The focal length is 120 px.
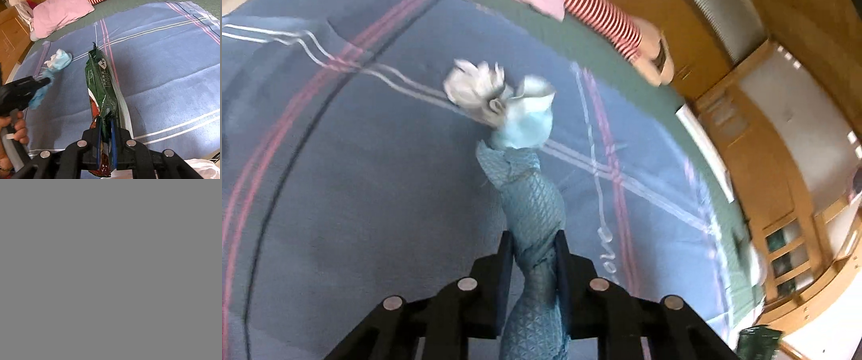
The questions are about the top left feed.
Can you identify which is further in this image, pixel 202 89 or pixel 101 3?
pixel 101 3

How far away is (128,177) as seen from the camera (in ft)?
0.421

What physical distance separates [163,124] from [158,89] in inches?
2.86

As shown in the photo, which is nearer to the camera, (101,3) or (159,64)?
(159,64)

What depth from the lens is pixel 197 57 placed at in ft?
0.757

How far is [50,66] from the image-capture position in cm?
37.7

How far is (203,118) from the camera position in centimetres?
16.4

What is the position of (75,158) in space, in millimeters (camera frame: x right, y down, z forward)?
(-20, 40, 62)

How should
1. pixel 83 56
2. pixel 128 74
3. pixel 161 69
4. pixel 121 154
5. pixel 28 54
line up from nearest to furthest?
pixel 121 154 → pixel 161 69 → pixel 128 74 → pixel 83 56 → pixel 28 54

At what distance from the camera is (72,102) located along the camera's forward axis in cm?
29.2

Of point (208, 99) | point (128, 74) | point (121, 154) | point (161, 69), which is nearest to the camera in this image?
point (121, 154)

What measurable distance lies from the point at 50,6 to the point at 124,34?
809 mm

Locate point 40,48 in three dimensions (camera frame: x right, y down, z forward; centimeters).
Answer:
(-41.6, -24.8, 62.0)

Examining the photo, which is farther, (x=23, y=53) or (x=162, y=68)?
(x=23, y=53)

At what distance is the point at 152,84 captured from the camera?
0.789 feet

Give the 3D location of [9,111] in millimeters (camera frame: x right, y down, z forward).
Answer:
(-185, 41, 164)

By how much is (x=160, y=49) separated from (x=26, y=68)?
2.190 ft

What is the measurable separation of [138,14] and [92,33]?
22.4cm

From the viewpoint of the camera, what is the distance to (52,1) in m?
0.753

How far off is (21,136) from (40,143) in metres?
0.105

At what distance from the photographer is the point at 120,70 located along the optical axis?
29.6cm

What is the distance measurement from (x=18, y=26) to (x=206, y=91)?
1.261 metres

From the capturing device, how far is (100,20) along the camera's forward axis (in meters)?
0.549
